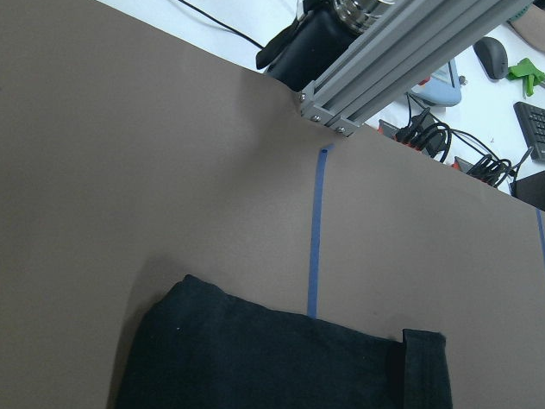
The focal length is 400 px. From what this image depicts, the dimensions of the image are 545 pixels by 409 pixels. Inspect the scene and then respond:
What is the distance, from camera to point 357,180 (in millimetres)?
434

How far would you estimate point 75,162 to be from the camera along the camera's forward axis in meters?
0.296

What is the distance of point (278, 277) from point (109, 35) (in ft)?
0.828

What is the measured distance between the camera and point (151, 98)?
0.343 meters

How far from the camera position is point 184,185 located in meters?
0.333

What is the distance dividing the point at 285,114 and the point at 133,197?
0.593ft

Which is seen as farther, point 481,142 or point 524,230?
point 481,142

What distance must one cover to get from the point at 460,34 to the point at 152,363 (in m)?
0.330

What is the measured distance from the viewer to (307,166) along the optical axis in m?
0.405

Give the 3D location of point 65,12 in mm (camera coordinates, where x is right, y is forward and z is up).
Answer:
(-170, 329, 158)

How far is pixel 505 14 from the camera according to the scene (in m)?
0.290

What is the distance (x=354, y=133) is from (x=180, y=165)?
8.31 inches

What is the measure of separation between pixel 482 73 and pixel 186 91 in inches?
30.14

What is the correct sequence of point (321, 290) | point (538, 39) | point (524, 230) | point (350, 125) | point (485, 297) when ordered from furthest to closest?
point (538, 39), point (524, 230), point (485, 297), point (350, 125), point (321, 290)

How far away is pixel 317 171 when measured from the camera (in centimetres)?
41.0

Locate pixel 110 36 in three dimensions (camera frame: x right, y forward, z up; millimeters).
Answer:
(-138, 342, 143)

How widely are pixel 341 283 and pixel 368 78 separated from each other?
0.624ft

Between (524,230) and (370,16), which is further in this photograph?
(524,230)

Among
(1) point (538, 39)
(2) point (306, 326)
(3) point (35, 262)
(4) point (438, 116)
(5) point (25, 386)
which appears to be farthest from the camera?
(1) point (538, 39)

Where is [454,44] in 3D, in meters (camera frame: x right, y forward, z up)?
(0.143, 0.316, 0.126)

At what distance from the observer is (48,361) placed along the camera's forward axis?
24.9cm

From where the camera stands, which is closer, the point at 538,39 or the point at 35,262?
the point at 35,262

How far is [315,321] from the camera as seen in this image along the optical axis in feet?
1.143
